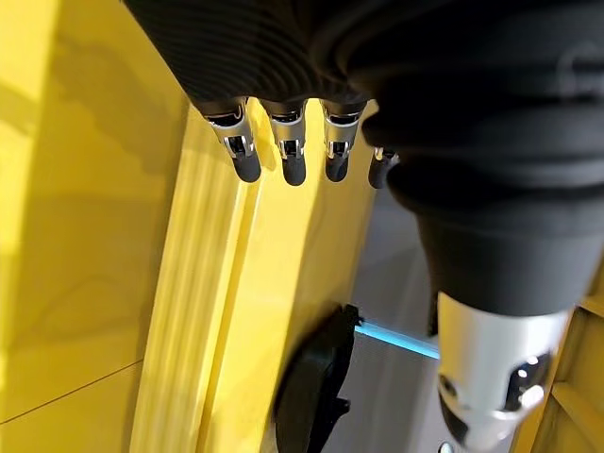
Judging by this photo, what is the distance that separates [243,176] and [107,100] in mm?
269

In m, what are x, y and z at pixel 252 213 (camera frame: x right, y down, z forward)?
(-0.027, -0.014, 0.142)

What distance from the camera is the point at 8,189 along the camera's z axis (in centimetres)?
24.3

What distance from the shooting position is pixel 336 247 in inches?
13.68

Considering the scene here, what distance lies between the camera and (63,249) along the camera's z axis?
28.4cm

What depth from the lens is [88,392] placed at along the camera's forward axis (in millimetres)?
333

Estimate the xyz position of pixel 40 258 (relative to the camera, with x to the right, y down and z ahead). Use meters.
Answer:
(-0.244, 0.013, 0.268)

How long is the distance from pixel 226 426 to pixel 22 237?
24.3 cm

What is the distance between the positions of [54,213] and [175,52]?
28.8 centimetres

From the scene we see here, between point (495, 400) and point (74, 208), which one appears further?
point (74, 208)

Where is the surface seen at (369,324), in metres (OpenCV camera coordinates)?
(0.169, 0.224, 0.819)

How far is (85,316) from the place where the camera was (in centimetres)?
31.4

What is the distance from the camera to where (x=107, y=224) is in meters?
0.317

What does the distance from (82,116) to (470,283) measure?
1.167 ft

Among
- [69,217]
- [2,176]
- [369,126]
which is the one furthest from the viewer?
[69,217]

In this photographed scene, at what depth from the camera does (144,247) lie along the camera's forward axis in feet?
1.190

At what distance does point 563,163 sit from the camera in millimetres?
43

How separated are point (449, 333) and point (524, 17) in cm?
5.6

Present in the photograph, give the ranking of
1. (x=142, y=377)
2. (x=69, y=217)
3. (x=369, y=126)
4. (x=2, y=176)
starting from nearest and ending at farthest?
(x=369, y=126), (x=142, y=377), (x=2, y=176), (x=69, y=217)

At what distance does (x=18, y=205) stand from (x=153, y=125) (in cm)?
15.6

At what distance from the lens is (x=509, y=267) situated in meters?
0.050

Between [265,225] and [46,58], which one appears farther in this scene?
[46,58]

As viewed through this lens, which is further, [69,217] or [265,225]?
[69,217]
